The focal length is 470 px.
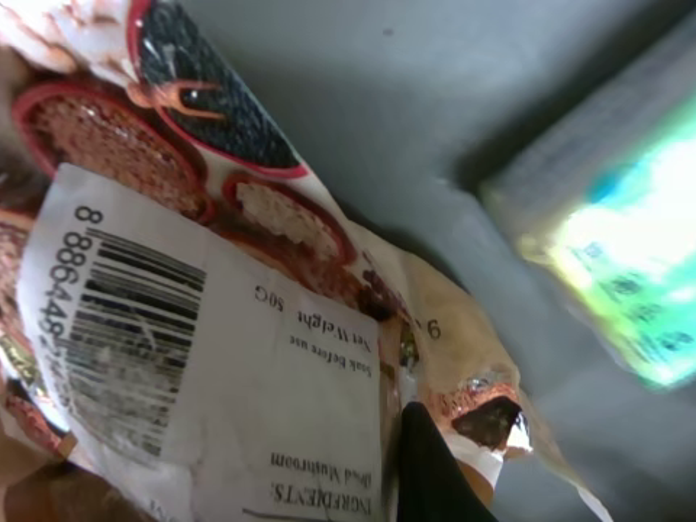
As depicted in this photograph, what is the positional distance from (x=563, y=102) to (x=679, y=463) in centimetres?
11.1

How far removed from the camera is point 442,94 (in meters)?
0.096

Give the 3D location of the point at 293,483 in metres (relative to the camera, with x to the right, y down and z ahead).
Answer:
(-0.007, 0.029, 0.061)

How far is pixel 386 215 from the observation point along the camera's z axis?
0.107 m

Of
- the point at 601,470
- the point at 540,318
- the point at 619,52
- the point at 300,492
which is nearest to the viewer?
the point at 300,492

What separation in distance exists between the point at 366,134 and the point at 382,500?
0.069 metres

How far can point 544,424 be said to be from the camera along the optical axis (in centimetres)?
13.2

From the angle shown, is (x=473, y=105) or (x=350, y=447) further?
(x=473, y=105)

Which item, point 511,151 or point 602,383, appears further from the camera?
point 602,383

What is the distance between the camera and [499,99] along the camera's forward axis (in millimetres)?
96

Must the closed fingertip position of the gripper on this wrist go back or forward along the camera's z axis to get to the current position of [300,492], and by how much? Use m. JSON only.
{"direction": "back", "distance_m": 0.032}

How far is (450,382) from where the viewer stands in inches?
4.13

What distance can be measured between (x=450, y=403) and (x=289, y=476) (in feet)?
0.166

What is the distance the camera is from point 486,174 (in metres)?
0.102

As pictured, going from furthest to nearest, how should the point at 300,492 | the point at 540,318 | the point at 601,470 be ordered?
the point at 601,470
the point at 540,318
the point at 300,492

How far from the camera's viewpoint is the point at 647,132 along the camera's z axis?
80 mm

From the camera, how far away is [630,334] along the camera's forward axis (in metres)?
0.092

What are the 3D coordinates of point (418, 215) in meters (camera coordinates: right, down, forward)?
(0.016, -0.010, 0.107)

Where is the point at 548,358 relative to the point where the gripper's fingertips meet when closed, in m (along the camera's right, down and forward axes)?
(0.055, -0.009, 0.027)

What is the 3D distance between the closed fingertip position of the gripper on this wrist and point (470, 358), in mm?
34

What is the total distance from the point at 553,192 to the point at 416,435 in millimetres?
52

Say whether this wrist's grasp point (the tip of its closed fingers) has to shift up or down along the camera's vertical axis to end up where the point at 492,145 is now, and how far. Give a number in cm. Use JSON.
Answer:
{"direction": "up", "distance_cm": 5.8}

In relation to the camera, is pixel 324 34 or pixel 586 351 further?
pixel 586 351

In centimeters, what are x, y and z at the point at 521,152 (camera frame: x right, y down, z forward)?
(3.6, -2.3, 10.0)

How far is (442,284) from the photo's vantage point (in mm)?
110

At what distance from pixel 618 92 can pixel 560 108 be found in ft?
0.034

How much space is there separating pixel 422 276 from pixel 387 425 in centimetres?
4.3
